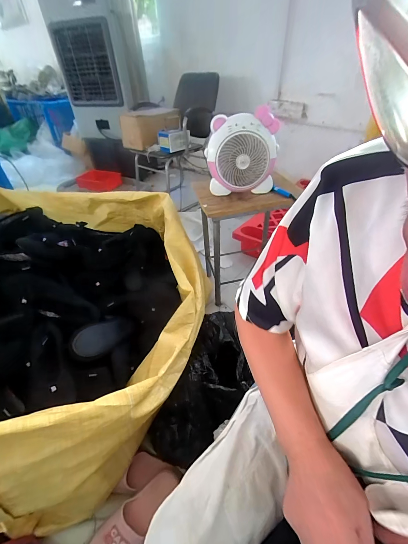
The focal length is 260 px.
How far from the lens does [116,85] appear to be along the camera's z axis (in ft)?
7.576

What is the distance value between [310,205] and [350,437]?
0.249m

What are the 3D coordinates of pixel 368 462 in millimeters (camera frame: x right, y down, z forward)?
(176, 204, 281)

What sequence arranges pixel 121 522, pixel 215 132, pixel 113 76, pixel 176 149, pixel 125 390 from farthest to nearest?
pixel 113 76 > pixel 176 149 > pixel 215 132 > pixel 121 522 > pixel 125 390

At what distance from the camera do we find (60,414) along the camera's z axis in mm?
473

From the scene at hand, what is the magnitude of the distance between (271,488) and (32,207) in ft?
5.555

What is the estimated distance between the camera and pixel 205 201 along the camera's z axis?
1.002 metres

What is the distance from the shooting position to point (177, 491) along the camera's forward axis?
14.80 inches

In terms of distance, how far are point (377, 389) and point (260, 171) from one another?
0.875 metres

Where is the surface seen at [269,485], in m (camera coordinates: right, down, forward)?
(0.092, 0.298, 0.368)

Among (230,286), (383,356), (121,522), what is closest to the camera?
(383,356)

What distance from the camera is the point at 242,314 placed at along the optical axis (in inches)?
15.47

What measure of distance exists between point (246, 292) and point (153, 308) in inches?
22.00

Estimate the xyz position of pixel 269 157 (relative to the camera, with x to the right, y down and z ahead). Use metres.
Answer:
(0.233, -0.408, 0.938)

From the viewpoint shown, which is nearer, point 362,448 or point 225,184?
point 362,448

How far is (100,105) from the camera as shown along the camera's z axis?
2.255m

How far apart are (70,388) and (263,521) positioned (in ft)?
1.658

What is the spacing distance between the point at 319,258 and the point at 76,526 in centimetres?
86.7

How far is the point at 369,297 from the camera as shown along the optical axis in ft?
0.709

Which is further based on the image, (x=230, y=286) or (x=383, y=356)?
(x=230, y=286)

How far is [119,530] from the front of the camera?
1.964ft

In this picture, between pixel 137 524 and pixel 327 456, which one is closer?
pixel 327 456

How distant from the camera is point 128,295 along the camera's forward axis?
0.889 metres
